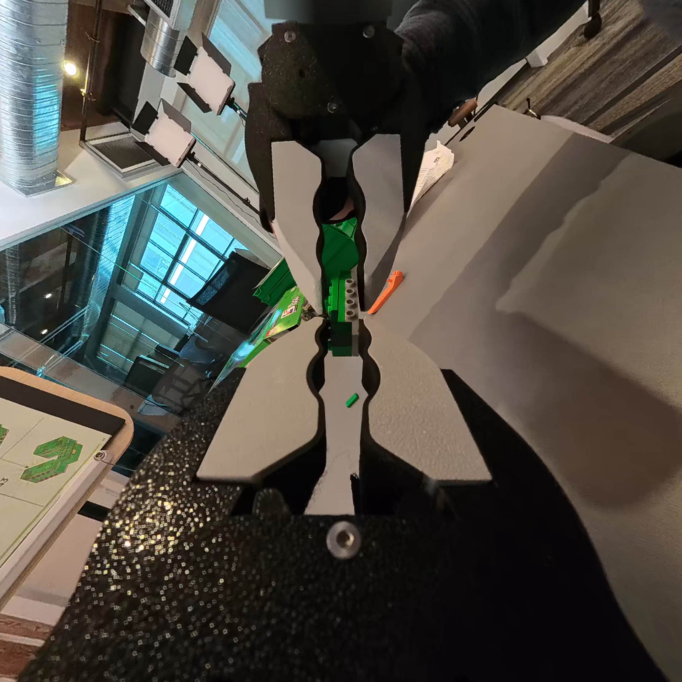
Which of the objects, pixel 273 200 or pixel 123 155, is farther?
pixel 123 155

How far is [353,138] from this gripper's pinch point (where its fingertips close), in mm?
107

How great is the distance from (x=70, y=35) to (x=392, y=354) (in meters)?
4.227

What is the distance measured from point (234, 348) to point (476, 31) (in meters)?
3.855

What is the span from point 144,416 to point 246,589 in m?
4.326

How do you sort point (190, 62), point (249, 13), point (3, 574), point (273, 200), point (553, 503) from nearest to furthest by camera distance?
point (553, 503), point (273, 200), point (3, 574), point (190, 62), point (249, 13)

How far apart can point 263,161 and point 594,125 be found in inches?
82.31

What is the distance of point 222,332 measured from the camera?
3.793 metres

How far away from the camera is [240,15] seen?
10.143 ft

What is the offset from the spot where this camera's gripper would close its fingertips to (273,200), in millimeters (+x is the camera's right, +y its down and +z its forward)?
(-35, -65, 6)

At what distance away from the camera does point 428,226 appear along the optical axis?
0.448 metres

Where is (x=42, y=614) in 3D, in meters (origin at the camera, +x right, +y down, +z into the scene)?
(-2.401, 2.201, 2.301)

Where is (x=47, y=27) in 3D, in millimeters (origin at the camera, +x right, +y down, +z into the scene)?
(-1875, -1998, 1826)

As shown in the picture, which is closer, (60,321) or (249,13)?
(249,13)

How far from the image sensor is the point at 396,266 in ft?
1.470

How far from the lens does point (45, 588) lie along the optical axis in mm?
2405

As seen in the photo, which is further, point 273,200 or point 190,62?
point 190,62

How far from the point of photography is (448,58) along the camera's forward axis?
0.207m

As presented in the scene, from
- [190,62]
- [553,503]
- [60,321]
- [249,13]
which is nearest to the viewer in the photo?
[553,503]

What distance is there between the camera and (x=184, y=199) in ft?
14.763

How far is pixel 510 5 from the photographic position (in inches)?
7.79

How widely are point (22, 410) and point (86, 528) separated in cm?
348.7

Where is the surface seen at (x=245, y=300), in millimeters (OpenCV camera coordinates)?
(-507, -215, 1526)

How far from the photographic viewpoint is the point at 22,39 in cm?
177.2

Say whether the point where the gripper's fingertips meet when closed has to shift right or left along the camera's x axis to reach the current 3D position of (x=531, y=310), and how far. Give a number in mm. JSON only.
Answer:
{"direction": "right", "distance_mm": 132}

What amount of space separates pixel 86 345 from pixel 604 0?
298.54 inches

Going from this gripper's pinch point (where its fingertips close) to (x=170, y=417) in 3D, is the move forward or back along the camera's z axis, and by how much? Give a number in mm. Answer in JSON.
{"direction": "forward", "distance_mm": 3443}
